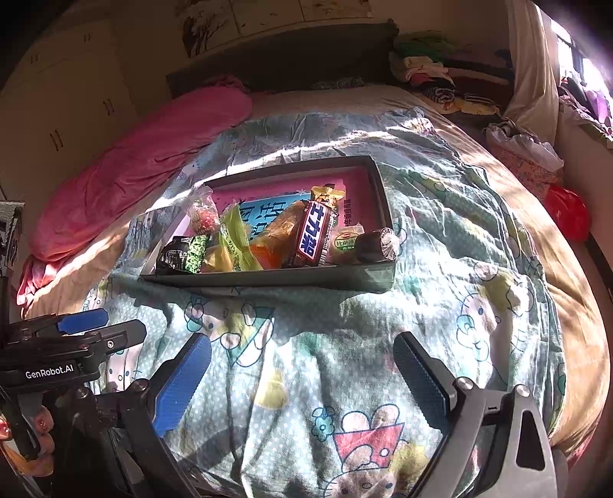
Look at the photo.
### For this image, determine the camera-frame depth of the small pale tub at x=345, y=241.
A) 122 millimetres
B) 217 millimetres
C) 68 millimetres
B

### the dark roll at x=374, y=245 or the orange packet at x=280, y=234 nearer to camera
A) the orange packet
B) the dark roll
B

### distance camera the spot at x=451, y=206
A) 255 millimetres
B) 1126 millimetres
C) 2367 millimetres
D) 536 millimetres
A

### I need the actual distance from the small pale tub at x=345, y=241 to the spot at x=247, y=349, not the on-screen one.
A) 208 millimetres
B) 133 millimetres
B

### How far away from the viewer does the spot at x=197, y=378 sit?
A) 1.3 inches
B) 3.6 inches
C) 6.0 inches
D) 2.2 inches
B

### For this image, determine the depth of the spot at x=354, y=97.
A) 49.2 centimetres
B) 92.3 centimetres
B

